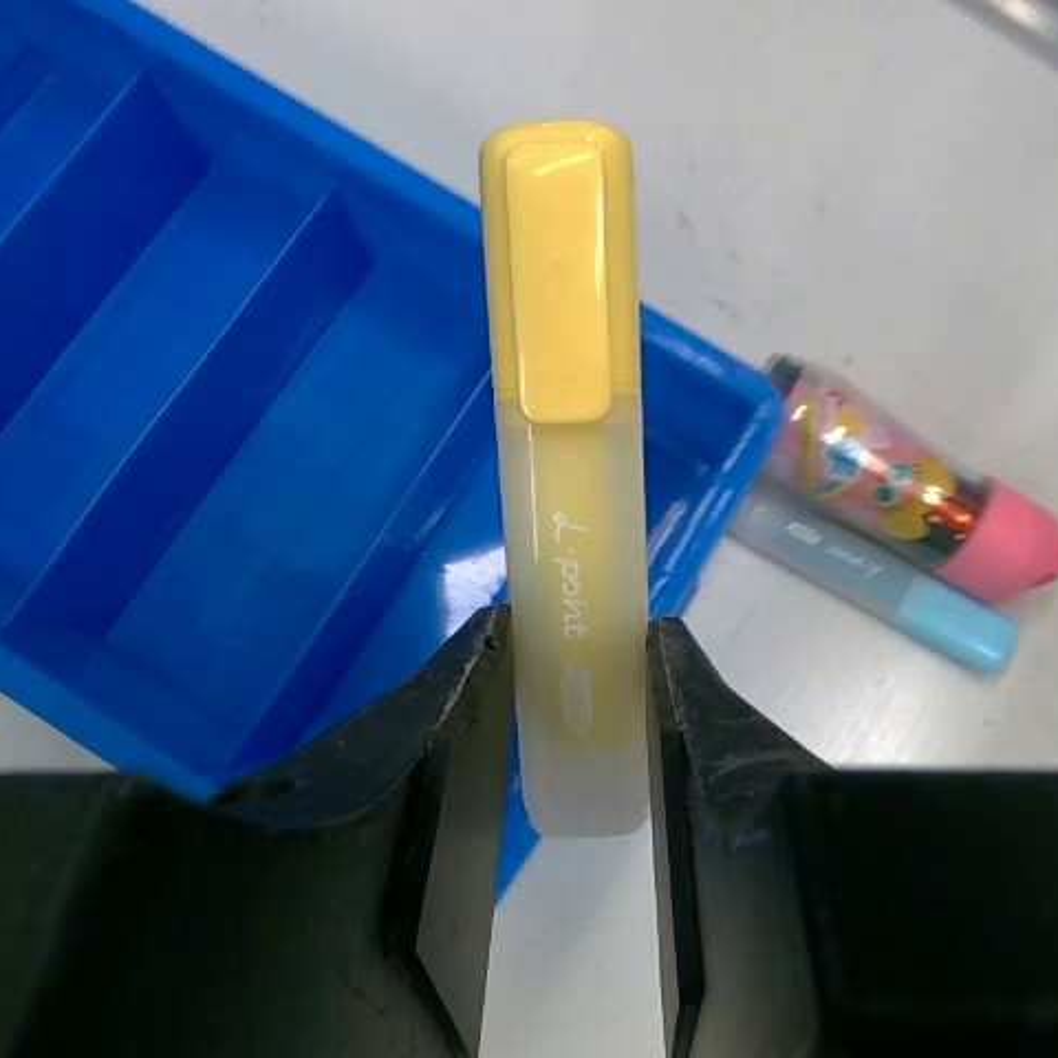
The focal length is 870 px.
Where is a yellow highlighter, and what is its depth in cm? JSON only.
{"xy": [558, 186], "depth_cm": 12.1}
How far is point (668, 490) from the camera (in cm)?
33.9
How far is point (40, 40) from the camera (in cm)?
32.0
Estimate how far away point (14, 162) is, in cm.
34.6
